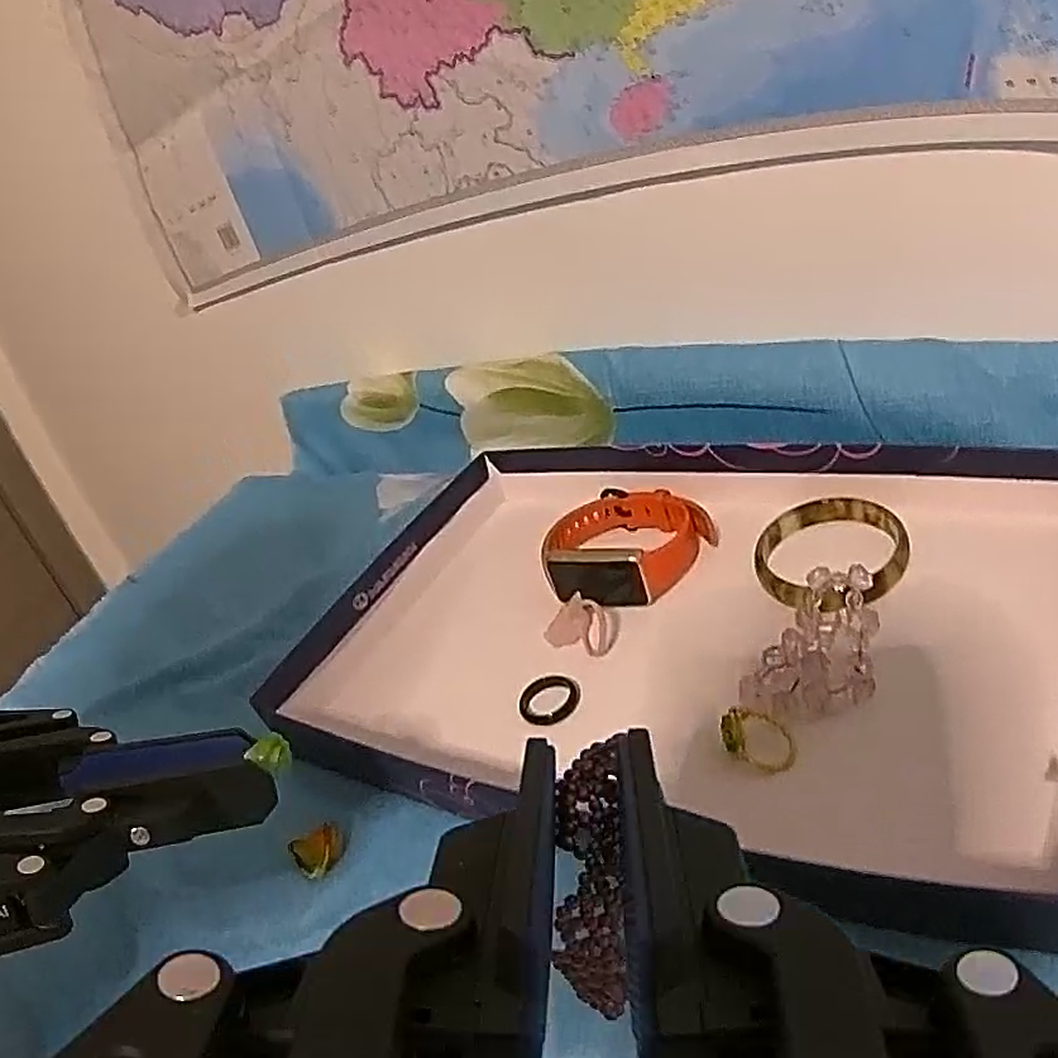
How much jaw opening does the orange watch require in inches? Answer in a sentence.
In reality, the orange watch is 2.7 inches wide.
What's the distance from my viewpoint to the orange watch in inches? Answer in a sentence.
The depth of the orange watch is 11.8 inches.
